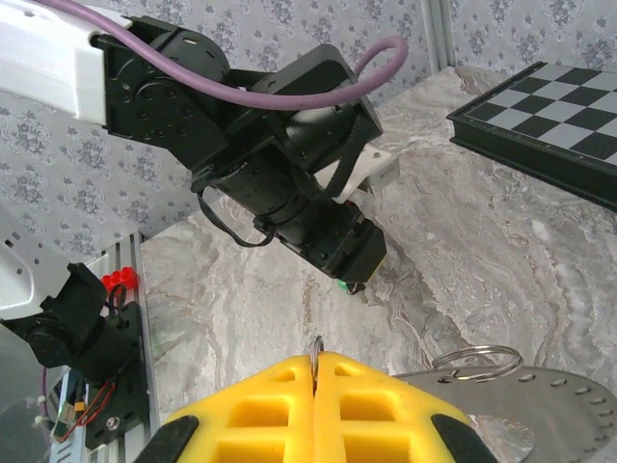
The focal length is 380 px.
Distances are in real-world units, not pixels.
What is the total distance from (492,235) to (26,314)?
48.0 centimetres

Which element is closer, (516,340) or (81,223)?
(516,340)

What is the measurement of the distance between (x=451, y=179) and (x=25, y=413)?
2.059 feet

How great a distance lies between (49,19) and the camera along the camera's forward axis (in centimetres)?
20.8

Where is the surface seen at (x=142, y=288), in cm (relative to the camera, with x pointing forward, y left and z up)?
(57.9, 25.9, -8.8)

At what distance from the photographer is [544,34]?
0.594 meters

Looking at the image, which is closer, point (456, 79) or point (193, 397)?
point (193, 397)

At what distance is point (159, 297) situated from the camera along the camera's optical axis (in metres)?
0.549

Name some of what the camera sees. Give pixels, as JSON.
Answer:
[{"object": "keyring", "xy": [316, 345]}]

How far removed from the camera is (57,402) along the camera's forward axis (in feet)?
1.539

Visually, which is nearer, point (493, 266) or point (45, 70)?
point (45, 70)

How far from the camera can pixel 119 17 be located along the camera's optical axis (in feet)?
0.770

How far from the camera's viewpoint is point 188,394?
1.333 ft

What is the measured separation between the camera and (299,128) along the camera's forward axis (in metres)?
0.240

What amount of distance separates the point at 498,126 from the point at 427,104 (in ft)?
0.723

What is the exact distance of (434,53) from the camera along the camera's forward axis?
2.625 feet

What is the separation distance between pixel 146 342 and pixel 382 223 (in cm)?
34.6

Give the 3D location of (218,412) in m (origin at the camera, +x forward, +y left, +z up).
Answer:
(0.065, 0.016, -0.032)
